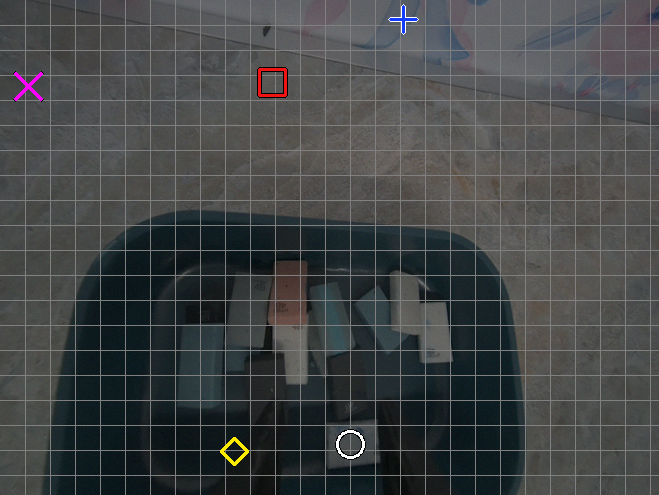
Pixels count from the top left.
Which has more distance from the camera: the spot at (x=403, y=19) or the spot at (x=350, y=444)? the spot at (x=403, y=19)
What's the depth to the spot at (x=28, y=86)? 0.199 m
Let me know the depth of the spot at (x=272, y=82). 0.246 m
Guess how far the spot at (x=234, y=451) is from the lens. 0.182 m
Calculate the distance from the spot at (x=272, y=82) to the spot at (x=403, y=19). 0.149 m
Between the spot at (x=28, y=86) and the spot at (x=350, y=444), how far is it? 0.326 m
